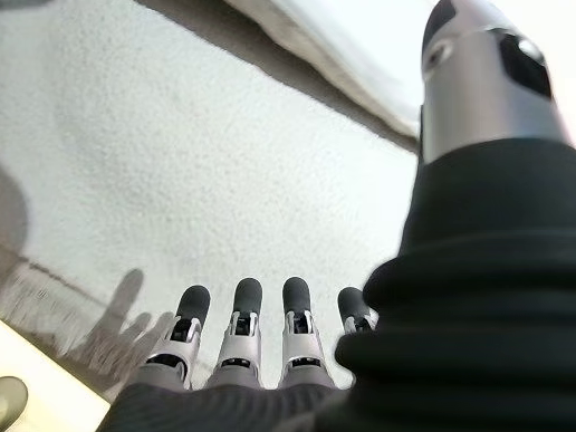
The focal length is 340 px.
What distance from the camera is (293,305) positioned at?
15.2cm

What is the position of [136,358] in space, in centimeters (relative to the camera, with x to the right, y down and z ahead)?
(-14.2, 13.4, 31.9)

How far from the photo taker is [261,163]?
1.101 feet

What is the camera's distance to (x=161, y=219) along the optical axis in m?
0.320

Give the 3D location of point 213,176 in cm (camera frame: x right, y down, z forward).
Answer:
(-7.2, -3.8, 32.7)

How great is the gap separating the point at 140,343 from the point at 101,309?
48 mm

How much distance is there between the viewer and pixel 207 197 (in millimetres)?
327

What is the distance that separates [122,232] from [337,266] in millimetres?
211

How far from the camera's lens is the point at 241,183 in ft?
1.090

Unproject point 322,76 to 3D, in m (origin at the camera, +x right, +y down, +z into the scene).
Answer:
(0.035, -0.146, 0.360)

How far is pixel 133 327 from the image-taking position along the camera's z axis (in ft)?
1.041

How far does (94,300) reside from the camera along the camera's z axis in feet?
1.014

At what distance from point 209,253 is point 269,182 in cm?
9.1

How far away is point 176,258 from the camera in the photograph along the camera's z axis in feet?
1.064

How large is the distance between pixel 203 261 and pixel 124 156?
0.400ft

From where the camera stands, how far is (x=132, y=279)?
0.316 metres

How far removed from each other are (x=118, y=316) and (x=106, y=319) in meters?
0.011

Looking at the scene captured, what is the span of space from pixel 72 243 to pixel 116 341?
0.323ft
